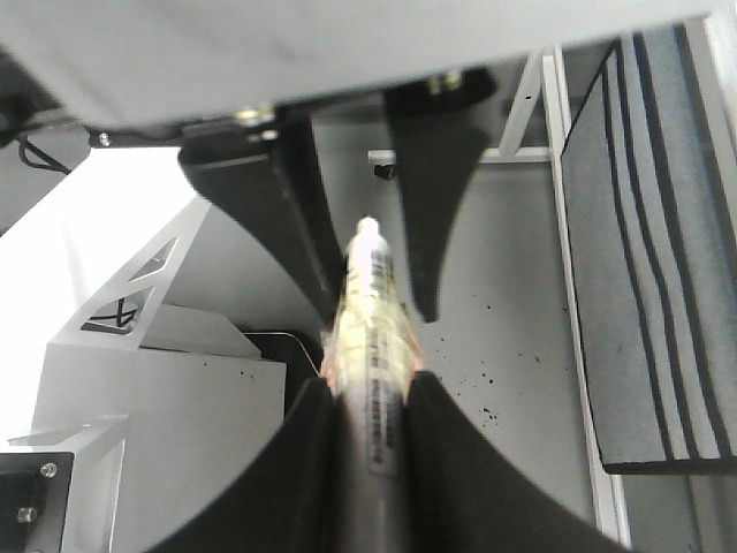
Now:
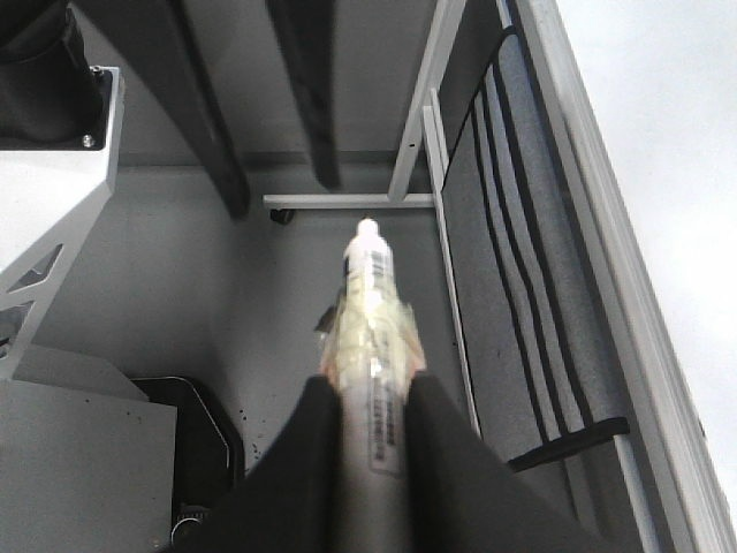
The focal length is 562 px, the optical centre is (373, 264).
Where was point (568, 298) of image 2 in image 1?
[711, 311]
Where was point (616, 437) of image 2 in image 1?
out of view
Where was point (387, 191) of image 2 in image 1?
[498, 145]
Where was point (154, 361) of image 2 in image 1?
[266, 313]
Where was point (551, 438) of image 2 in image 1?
[677, 457]
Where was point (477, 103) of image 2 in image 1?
[609, 64]
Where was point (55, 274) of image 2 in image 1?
[171, 262]
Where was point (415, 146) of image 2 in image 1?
[531, 99]
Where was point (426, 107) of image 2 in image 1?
[547, 58]
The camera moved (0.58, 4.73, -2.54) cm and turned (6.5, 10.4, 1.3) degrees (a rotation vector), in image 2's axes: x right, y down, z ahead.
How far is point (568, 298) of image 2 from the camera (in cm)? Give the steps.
Match in image 1: (711, 311)
Lens distortion: small
With the camera's turn undone = (711, 311) rotated by (-6.5, -10.4, -1.3) degrees = (590, 363)
Disparity in y = 363 − 298 = 65 px
Pixels from centre = 363 − 264 = 99 px
Depth = (focal length × move down − pixels from centre × move ahead) ÷ disparity = (562 × 4.73 − 99 × (-2.54)) ÷ 65 = (2658.26 − (-251.46)) ÷ 65 = 2909.72 ÷ 65 = 44.8 cm
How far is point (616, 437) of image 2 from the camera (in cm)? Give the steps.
Match in image 1: out of view, so can't triangulate
Depth by eye ≈ 40.0 cm
